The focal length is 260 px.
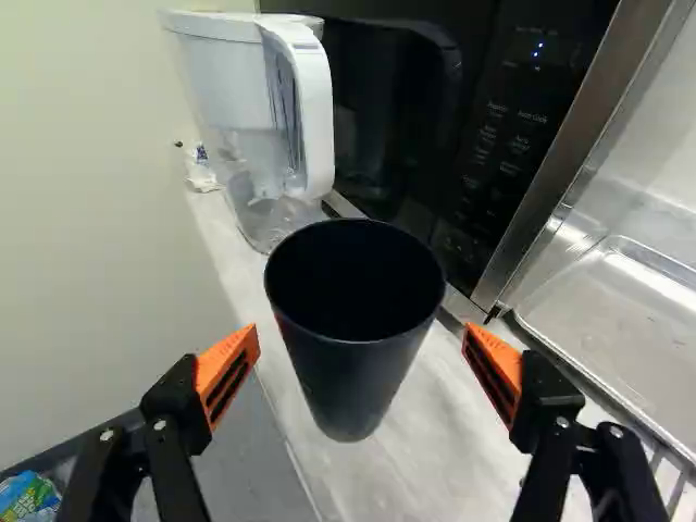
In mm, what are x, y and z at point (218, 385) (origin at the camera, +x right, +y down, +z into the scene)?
(-71, 57, 128)

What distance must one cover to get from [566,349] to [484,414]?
0.135 meters

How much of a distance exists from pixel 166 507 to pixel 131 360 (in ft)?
3.147

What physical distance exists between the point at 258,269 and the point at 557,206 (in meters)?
0.311

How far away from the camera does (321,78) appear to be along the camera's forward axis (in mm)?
187

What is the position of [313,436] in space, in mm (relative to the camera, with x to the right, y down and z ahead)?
(-37, 137, 211)

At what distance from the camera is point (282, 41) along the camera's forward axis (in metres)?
0.183

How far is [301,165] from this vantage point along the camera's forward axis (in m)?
0.242

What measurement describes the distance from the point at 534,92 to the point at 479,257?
120mm

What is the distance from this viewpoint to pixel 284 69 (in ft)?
0.658

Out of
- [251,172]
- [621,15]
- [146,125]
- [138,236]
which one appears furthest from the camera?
[138,236]

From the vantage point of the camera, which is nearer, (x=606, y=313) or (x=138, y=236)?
(x=606, y=313)

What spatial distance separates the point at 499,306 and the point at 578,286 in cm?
19.7

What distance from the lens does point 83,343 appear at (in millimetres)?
665

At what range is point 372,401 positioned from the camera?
14.5 centimetres

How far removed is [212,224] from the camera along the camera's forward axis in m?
0.397

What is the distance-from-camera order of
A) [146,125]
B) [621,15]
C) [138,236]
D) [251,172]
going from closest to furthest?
[621,15] < [251,172] < [146,125] < [138,236]

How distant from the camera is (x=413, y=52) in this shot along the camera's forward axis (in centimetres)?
20.2

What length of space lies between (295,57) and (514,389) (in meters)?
0.245

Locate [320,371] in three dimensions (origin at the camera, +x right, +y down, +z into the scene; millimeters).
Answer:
(-18, 47, 121)

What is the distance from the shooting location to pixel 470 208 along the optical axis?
0.704 ft

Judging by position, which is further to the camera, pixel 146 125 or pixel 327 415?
pixel 146 125

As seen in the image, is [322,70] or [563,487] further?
[322,70]
